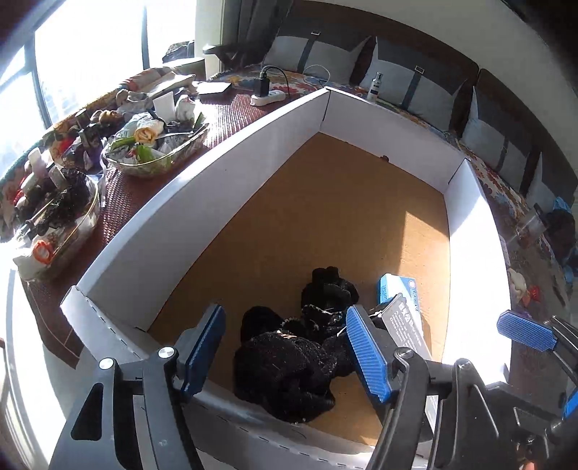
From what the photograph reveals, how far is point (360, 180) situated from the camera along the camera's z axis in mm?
325

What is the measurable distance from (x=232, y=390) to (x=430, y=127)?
4.250 ft

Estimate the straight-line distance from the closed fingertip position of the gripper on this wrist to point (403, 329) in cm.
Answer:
9.2

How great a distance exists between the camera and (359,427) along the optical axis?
14.4 cm

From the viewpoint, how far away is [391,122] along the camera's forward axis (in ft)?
1.040

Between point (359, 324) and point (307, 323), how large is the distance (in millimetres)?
77

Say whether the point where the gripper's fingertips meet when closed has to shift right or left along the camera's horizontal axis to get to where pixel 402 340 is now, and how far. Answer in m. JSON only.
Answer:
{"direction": "right", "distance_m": 0.087}

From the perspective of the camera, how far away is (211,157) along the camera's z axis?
0.535 feet

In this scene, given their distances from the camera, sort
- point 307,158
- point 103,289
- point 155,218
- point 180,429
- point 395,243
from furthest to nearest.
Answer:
1. point 307,158
2. point 395,243
3. point 155,218
4. point 103,289
5. point 180,429

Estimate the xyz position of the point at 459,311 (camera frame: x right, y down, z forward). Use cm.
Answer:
(20.8, 7.2, 19.5)

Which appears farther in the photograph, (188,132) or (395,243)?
(188,132)

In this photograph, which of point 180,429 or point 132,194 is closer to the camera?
point 180,429

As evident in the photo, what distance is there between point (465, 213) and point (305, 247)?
0.261 metres

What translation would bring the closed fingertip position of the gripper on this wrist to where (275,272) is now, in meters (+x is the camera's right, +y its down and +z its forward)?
(-0.007, -0.014, 0.091)

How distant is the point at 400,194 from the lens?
1.060 ft

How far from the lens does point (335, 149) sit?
0.368 metres

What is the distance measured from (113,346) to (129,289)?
60mm

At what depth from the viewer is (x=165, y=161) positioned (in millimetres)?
337

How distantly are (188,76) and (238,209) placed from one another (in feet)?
2.824

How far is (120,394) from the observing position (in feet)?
0.166

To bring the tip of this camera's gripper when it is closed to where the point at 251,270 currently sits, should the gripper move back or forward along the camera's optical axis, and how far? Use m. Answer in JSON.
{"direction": "forward", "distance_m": 0.088}

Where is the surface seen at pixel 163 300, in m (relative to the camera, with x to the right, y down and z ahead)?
(-0.110, 0.045, 0.181)

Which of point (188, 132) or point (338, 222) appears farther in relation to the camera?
point (188, 132)

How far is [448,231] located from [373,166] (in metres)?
0.174

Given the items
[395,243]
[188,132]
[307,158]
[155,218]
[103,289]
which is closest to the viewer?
[103,289]

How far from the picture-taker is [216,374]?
16.2 centimetres

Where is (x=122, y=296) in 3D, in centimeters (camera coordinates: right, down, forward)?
(-11.2, 3.2, 12.4)
